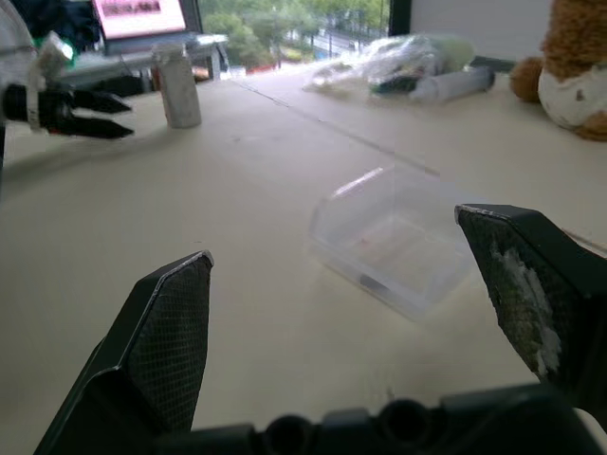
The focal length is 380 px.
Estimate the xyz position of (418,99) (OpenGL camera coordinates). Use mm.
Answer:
(180, 194, -564)

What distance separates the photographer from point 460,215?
0.100 meters

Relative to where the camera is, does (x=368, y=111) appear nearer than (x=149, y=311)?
No

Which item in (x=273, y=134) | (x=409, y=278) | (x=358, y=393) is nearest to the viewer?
(x=358, y=393)

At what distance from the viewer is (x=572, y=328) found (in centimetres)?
5.9

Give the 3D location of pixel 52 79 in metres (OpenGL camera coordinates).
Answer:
(-0.285, 0.171, -0.426)

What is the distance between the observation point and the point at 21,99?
39.2 cm

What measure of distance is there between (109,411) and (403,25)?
3.181 ft

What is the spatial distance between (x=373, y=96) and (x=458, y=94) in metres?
0.126

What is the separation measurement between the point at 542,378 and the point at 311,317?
0.153 meters

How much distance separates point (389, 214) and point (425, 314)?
0.340ft

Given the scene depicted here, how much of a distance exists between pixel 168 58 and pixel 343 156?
0.249m

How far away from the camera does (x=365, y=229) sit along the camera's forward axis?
283mm

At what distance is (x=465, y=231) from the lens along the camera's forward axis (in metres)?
0.097

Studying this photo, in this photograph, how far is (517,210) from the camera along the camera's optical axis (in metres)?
0.078

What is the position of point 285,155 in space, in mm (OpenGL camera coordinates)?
(-15, 78, -411)

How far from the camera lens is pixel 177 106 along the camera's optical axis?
1.566 feet

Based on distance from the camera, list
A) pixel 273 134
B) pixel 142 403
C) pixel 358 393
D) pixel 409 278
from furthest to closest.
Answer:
pixel 273 134, pixel 409 278, pixel 358 393, pixel 142 403

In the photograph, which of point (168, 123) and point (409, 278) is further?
point (168, 123)

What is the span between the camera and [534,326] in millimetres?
69

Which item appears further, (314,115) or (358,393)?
(314,115)

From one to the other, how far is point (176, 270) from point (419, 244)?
22.2 centimetres

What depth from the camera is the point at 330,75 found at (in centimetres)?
63.6
